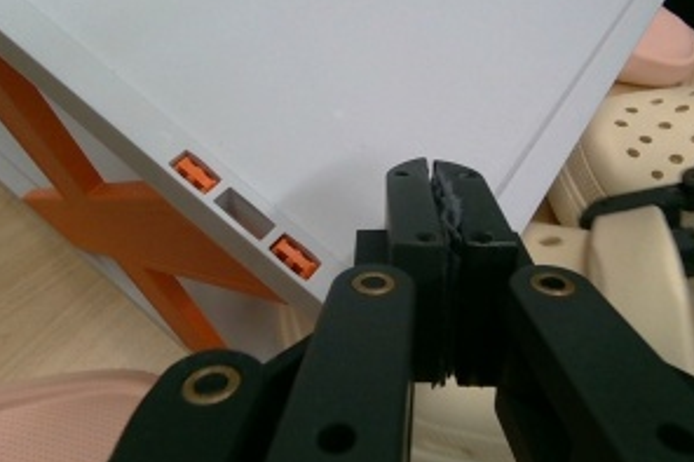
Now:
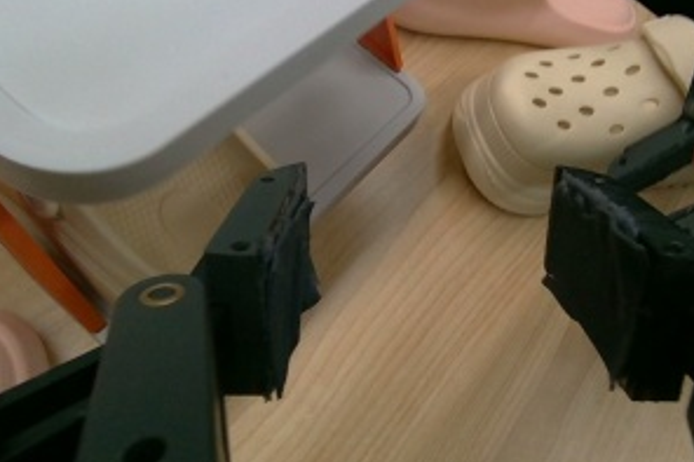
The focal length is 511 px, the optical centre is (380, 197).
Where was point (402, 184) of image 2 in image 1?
hidden
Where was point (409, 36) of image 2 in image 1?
hidden
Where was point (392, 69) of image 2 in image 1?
hidden
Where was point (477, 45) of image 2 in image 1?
hidden
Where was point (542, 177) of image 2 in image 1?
hidden
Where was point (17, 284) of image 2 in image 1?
[159, 345]
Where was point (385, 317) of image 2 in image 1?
hidden
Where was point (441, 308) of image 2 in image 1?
hidden
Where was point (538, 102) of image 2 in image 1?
[630, 150]
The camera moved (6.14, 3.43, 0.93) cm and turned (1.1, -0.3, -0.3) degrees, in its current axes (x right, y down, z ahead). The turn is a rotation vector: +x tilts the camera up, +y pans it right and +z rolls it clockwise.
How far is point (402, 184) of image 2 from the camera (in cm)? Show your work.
Same point in image 1: hidden, so can't triangulate
Depth by eye ≈ 32.0 cm
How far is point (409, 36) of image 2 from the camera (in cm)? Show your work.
Same point in image 1: hidden, so can't triangulate
Depth by eye ≈ 38.8 cm
